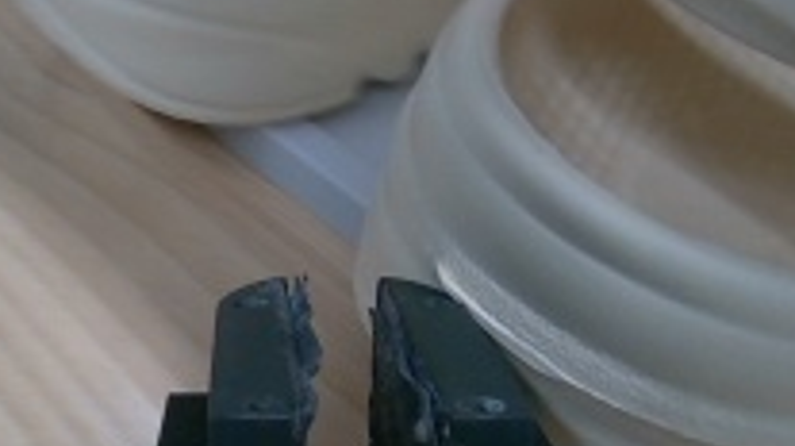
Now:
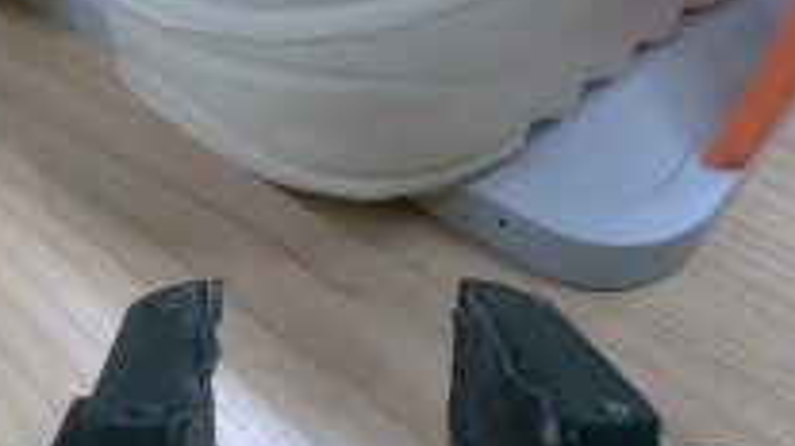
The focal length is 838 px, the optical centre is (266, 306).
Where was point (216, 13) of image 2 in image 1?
[628, 374]
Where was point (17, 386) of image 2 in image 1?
out of view
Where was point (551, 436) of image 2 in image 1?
on the gripper
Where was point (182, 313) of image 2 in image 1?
on the gripper
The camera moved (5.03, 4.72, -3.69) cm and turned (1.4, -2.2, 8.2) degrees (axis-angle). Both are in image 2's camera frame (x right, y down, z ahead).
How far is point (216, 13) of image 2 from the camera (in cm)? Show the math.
In image 1: (628, 374)
Lens distortion: small
With the camera's turn undone = (628, 374) rotated by (-1.4, 2.2, -8.2) degrees = (675, 340)
Shift in x = 675 - 216 = 459 px
Pixels from centre = 675 - 266 = 409 px
Depth = (focal length * move right - pixels from centre * move ahead) / shift = (838 * 5.03 - 409 * (-3.69)) / 459 = (4215.14 - (-1509.21)) / 459 = 5724.35 / 459 = 12.5 cm
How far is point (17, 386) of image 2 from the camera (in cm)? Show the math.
In image 1: out of view, so can't triangulate
Depth by eye ~ 15.7 cm
